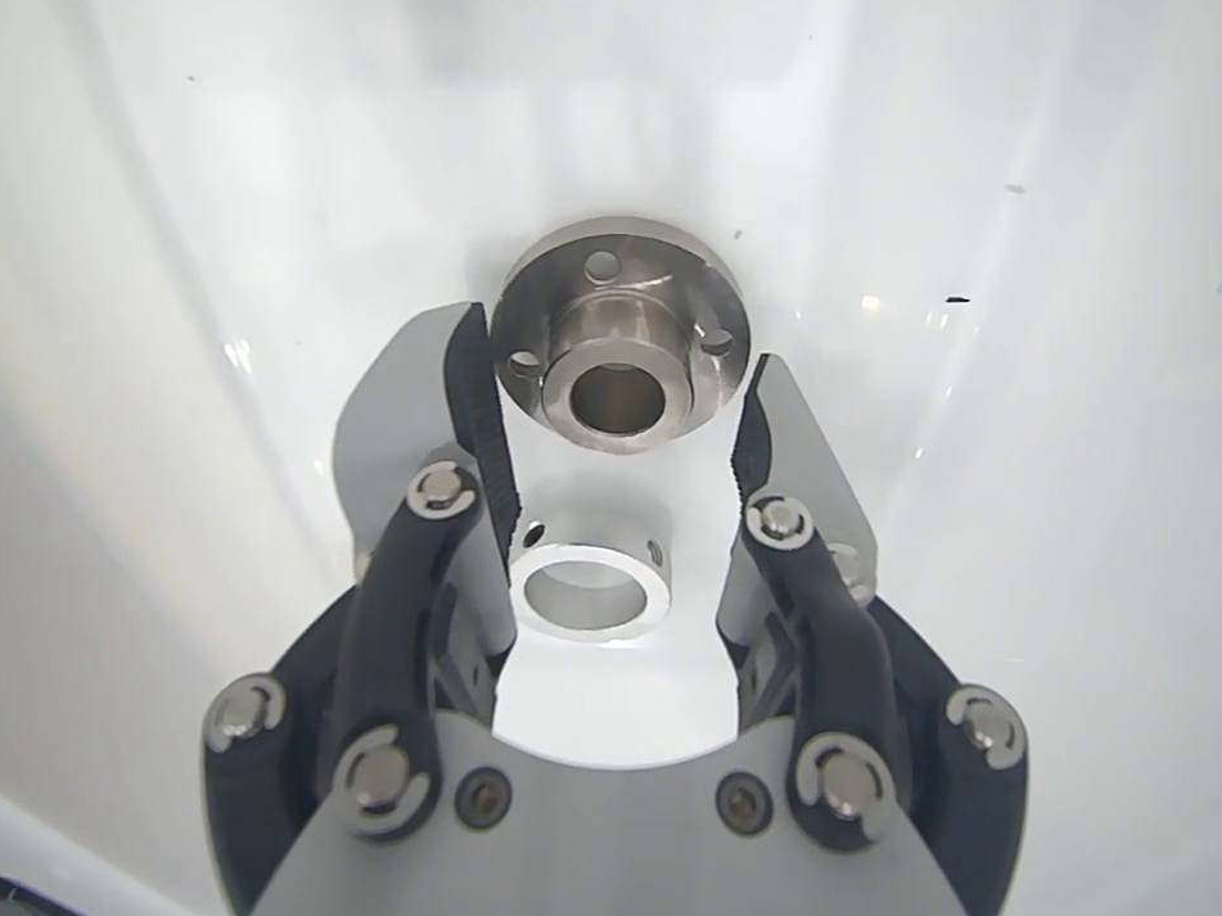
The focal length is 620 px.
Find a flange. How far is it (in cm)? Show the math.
Location: (618, 328)
Opposite edges: (566, 229), (670, 438)
Apparent size = √((670 − 566)² + (438 − 229)²) = 233 px
Actual size ≈ 4.7 cm
Distance = focal length × actual size ÷ apparent size = 620 × 4.7 ÷ 233 = 12.5 cm
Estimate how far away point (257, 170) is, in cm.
12.4
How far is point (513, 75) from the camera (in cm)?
11.1
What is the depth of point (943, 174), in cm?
11.7
